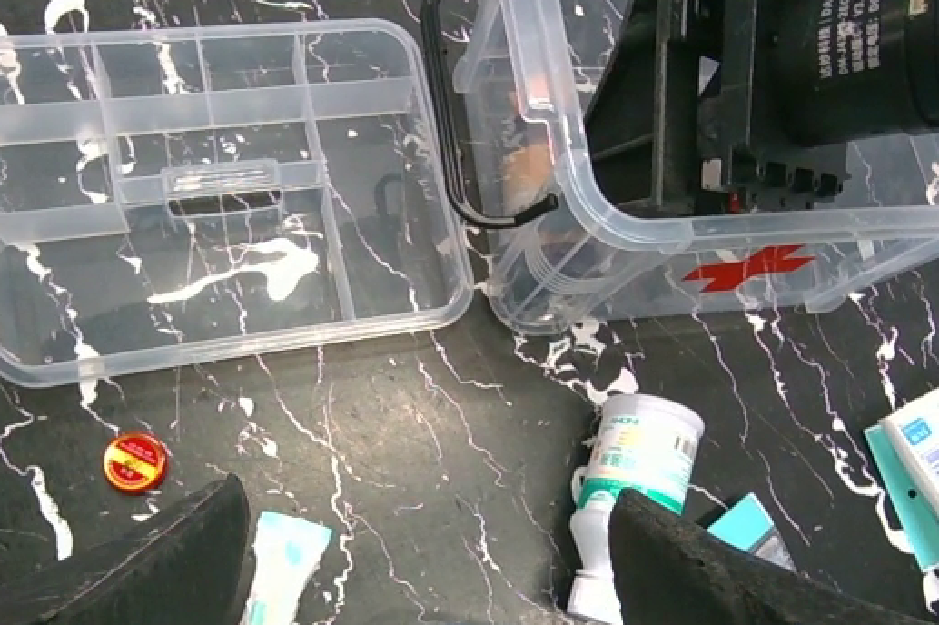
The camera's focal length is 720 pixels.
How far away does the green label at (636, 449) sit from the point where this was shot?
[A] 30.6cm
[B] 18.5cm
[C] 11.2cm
[A] 30.6cm
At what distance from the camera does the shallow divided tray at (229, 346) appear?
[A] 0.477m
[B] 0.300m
[B] 0.300m
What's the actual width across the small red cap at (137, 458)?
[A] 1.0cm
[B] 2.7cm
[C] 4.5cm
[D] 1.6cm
[B] 2.7cm
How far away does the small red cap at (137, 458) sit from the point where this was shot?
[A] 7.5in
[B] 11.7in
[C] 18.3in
[B] 11.7in
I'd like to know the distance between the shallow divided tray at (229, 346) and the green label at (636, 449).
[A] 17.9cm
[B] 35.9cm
[A] 17.9cm
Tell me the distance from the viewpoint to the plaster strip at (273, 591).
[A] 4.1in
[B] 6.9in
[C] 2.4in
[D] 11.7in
[D] 11.7in
